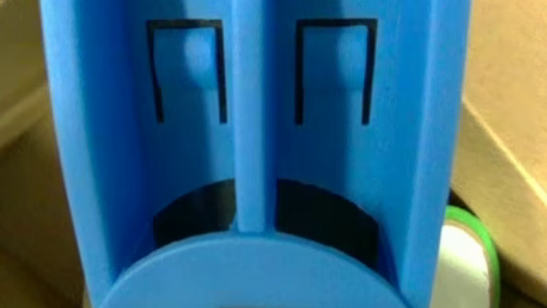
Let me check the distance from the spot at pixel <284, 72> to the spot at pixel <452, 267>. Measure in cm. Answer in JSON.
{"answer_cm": 12.4}
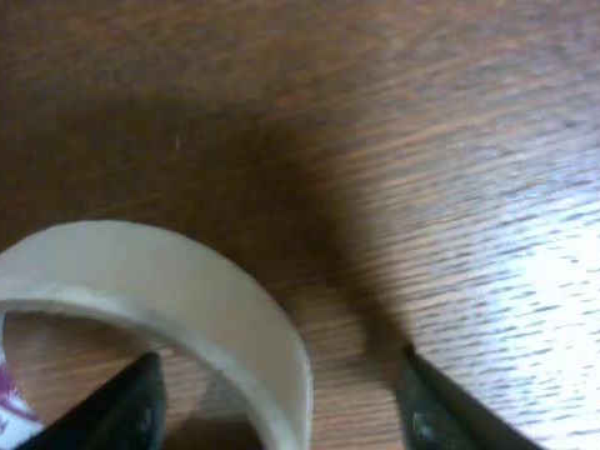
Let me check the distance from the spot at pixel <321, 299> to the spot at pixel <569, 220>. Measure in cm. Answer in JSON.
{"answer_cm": 5.2}
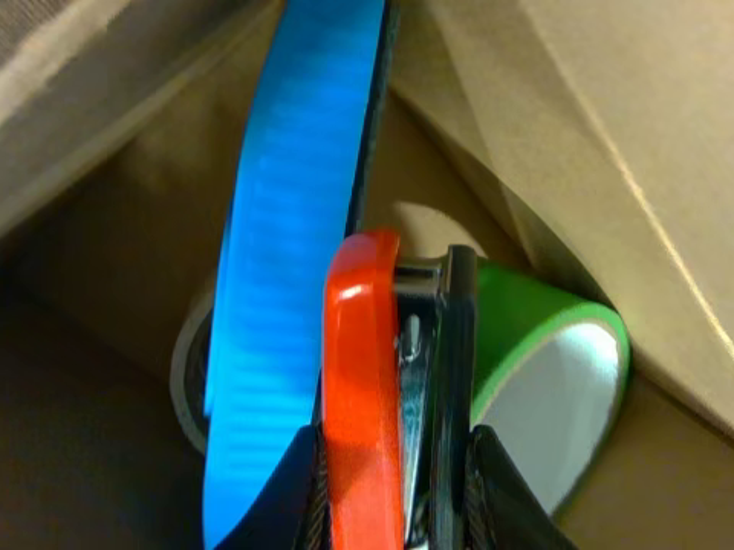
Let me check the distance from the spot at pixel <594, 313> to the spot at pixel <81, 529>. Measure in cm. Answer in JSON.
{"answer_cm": 14.3}
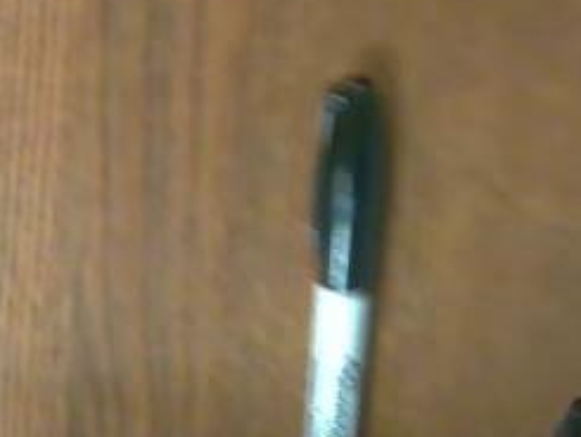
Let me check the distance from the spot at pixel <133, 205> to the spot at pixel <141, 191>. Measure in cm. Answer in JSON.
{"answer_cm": 0.4}
